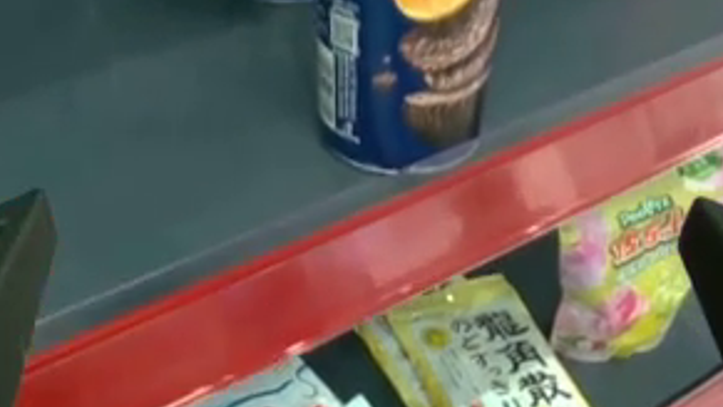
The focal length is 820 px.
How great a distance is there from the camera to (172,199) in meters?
0.301

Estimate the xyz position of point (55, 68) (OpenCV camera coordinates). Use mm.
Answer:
(-140, -62, 373)

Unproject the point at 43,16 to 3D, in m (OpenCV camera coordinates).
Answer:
(-0.159, -0.093, 0.408)

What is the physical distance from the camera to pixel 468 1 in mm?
269

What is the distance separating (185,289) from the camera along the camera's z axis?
0.269 metres

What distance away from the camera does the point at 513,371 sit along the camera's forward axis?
2.336 ft

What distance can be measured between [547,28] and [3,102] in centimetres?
24.8

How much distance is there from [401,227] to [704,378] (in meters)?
0.542

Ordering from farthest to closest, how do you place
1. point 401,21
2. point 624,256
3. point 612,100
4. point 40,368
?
point 624,256 > point 612,100 > point 401,21 > point 40,368

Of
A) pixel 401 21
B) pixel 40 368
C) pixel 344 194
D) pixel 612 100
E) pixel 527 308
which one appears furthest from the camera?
pixel 527 308

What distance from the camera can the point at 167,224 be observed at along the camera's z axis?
28.9 cm

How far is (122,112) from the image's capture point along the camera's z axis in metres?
0.346

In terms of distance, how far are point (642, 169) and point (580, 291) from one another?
0.355m

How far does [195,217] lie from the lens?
0.960 feet

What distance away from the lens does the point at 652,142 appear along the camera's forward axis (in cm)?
37.0

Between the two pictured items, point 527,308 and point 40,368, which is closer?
point 40,368

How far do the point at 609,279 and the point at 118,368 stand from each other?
528mm

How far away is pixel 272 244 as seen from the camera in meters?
0.284

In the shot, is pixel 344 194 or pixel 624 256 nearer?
pixel 344 194

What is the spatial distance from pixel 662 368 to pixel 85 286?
61.9 centimetres

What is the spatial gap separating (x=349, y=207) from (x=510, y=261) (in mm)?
545

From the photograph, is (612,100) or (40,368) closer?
(40,368)

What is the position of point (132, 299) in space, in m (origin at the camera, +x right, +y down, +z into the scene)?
(-0.074, 0.032, 0.262)
